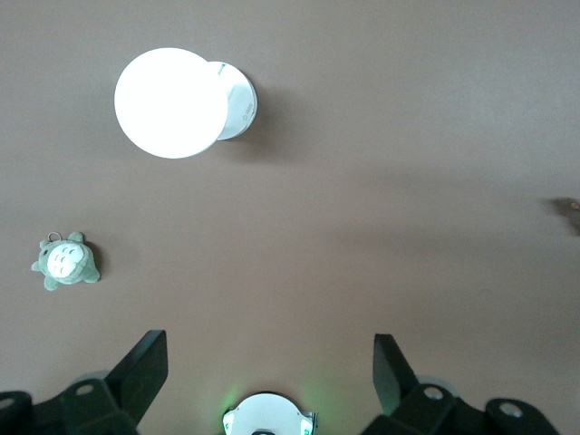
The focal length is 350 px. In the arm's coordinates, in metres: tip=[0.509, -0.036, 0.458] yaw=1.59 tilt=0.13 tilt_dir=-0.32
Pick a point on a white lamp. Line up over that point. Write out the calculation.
White lamp: at (179, 101)
Spot straight below the gripper: (297, 202)
Offset right in the image ≈ -0.114 m
Offset up in the image ≈ 0.144 m
Image right, in the arm's axes = (cos(yaw), sin(yaw)) = (cos(1.59), sin(1.59)) = (-0.019, 1.000)
Image up, in the arm's axes = (-sin(yaw), cos(yaw)) = (-1.000, -0.019)
Move = offset right × image right + offset up × image up = -0.114 × (-0.019, 1.000) + 0.144 × (-1.000, -0.019) = (-0.142, -0.117) m
Goal = tip + move = (0.509, -0.036) + (-0.142, -0.117) = (0.367, -0.153) m
Distance to move = √((-0.142)² + (-0.117)²) = 0.184 m
Lined up before the move (within 0.02 m)? 0.184 ≥ 0.02, so no
